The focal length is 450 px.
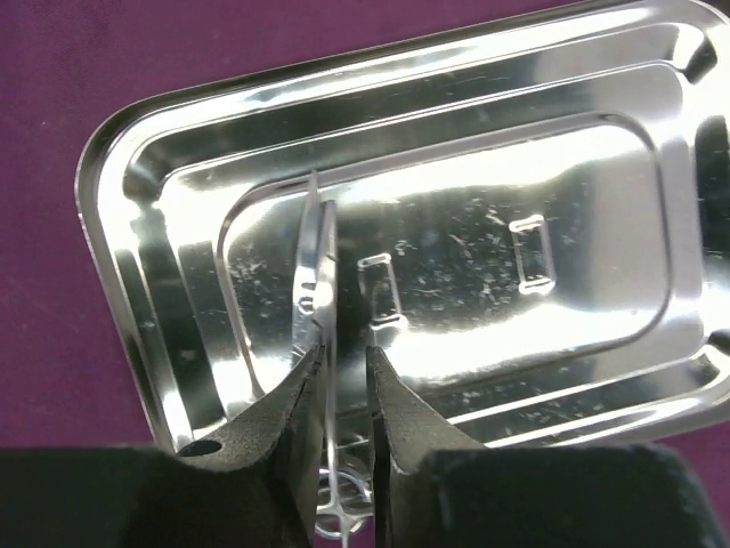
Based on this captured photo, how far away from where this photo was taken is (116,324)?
0.532ft

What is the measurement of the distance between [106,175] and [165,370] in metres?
0.073

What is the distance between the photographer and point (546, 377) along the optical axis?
17.7 cm

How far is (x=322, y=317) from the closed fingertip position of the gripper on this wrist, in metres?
0.018

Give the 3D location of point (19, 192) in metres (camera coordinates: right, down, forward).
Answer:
(-0.124, -0.030, 0.155)

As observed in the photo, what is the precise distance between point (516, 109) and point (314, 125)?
73 mm

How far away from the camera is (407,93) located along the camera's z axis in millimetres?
157

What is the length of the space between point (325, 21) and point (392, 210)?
0.227 feet

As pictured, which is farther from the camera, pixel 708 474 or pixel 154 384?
pixel 708 474

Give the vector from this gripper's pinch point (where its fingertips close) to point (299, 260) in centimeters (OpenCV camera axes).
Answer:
(-1.8, -3.1, 1.3)

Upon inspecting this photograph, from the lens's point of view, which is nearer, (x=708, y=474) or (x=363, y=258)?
(x=363, y=258)

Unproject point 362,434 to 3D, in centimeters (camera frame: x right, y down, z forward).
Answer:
(-0.4, 6.1, 17.4)

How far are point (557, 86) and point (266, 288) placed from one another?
0.424ft

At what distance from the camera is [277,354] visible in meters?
0.169

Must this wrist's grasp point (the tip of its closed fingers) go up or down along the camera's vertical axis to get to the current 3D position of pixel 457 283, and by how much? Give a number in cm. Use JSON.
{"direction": "up", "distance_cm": 2.2}

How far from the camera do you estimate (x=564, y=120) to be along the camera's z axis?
0.162 metres

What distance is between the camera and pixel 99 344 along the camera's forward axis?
6.46 inches

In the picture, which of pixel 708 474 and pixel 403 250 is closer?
pixel 403 250

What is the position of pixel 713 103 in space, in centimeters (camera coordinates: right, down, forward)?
(12.7, -6.5, 16.3)

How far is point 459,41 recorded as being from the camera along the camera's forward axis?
15.5cm

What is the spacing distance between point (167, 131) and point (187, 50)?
0.093 ft

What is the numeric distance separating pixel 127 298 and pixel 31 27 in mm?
95

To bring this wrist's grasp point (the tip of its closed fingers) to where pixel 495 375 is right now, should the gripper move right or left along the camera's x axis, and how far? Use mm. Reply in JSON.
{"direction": "right", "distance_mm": 57}

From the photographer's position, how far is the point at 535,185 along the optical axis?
0.165 m

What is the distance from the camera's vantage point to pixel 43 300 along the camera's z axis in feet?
0.527
